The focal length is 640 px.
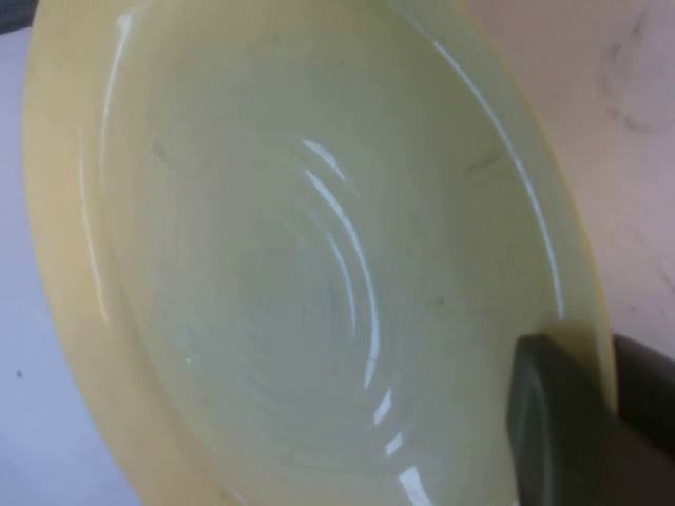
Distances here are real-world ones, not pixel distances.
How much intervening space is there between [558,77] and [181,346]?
134 millimetres

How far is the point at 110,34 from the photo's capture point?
0.187 metres

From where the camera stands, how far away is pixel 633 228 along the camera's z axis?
14.3 cm

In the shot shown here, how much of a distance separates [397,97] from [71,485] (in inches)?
8.64

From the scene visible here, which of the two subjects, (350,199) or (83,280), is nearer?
(350,199)

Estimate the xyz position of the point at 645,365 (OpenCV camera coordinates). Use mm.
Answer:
(49, 16, 100)

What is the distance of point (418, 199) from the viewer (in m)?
0.154

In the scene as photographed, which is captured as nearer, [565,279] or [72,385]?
[565,279]

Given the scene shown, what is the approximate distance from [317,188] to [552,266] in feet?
0.204

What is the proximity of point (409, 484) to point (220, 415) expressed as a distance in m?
0.065

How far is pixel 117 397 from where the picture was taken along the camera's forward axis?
0.718 ft

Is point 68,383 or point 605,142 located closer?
point 605,142

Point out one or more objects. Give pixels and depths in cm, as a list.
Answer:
- plate [296, 263]: 17.4 cm

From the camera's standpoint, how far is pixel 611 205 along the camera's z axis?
144 mm

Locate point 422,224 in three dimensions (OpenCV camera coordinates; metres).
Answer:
(0.023, -0.009, 0.154)

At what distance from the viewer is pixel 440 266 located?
0.503 feet

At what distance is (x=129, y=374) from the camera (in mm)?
218

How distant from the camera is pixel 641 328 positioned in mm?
144
